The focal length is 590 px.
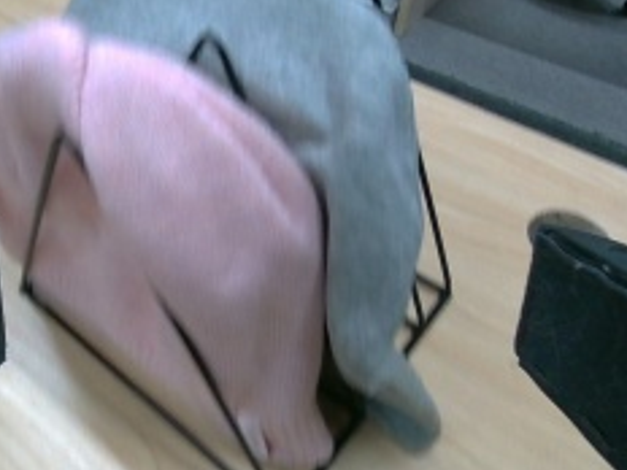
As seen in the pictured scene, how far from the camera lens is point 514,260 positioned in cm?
37.9

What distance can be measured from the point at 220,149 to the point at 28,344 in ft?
0.672

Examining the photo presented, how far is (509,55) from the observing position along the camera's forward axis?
1528 mm

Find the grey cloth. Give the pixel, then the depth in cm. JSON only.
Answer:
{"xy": [314, 60], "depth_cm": 19.4}

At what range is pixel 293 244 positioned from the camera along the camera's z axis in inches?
7.30

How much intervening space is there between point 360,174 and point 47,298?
21.8 cm

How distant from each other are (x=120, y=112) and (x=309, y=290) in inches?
3.37

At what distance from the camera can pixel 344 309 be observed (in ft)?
0.665

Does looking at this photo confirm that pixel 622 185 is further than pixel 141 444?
Yes

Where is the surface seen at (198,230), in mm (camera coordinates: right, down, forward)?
(-34, -1, 169)

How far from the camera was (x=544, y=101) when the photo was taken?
4.687 ft

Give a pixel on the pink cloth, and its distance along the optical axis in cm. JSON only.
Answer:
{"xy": [179, 198], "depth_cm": 16.4}

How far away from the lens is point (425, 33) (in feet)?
5.127

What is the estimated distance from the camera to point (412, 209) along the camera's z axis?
196 millimetres

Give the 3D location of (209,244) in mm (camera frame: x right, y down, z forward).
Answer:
(-31, 3, 172)

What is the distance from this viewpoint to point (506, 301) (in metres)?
0.359

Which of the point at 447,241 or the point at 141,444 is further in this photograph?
the point at 447,241

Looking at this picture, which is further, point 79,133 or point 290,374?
point 290,374

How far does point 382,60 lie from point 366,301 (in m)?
0.078
